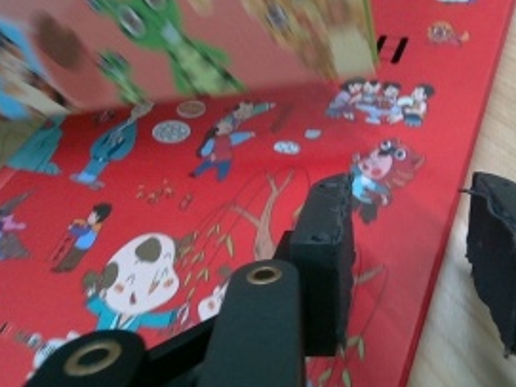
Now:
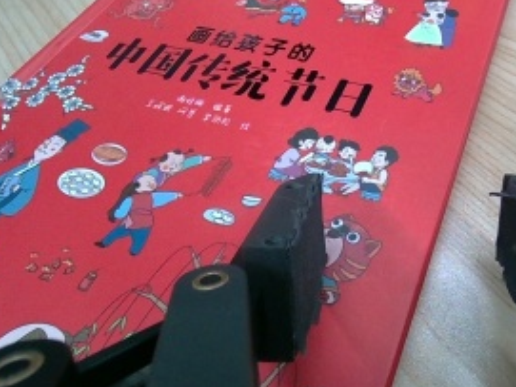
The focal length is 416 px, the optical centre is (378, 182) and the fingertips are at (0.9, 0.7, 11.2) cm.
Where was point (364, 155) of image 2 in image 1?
[405, 92]
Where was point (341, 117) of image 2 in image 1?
[383, 64]
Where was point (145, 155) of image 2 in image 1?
[220, 107]
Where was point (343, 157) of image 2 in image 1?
[387, 95]
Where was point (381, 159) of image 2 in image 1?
[420, 93]
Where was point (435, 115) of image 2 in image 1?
[464, 57]
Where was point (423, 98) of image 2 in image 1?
[454, 44]
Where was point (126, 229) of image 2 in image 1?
[212, 163]
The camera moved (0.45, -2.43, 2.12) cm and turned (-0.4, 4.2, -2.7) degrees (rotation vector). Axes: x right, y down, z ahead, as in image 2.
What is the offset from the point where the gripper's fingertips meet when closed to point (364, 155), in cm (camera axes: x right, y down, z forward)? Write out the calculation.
In image 1: (405, 92)
Lens distortion: small
Corrected for the turn = (405, 92) rotated by (0.4, -4.2, 2.7) degrees = (379, 90)
Parallax in y = 90 - 155 = -65 px
Pixels from centre = 90 - 182 = -92 px
Depth = (focal length · move down - pixels from centre · move ahead) / parallax = (416 · (-2.43) - (-92) · 2.12) / (-65) = (-1010.88 - (-195.04)) / (-65) = -815.84 / (-65) = 12.6 cm
Right of the camera = (x - centre x) · depth / focal length = (364 - 378) · 12.6 / 416 = -0.4 cm
Down from the camera = (y - centre y) · depth / focal length = (155 - 182) · 12.6 / 416 = -0.8 cm
From the fingertips = (right, down, depth) - fingertips = (-0.4, -0.8, 12.6) - (0.9, 0.7, 11.2) = (-1.3, -1.5, 1.4) cm
Between the fingers? no
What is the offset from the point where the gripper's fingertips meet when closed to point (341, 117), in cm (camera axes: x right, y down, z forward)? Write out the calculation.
In image 1: (383, 64)
Lens distortion: small
Corrected for the turn = (383, 64) rotated by (0.4, -4.2, 2.7) degrees = (358, 60)
Parallax in y = 60 - 117 = -57 px
Pixels from centre = 60 - 182 = -122 px
Depth = (focal length · move down - pixels from centre · move ahead) / parallax = (416 · (-2.43) - (-122) · 2.12) / (-57) = (-1010.88 - (-258.64)) / (-57) = -752.24 / (-57) = 13.2 cm
Right of the camera = (x - centre x) · depth / focal length = (341 - 378) · 13.2 / 416 = -1.2 cm
Down from the camera = (y - centre y) · depth / focal length = (117 - 182) · 13.2 / 416 = -2.1 cm
From the fingertips = (right, down, depth) - fingertips = (-1.2, -2.1, 13.2) - (0.9, 0.7, 11.2) = (-2.1, -2.8, 2.0) cm
Between the fingers? no
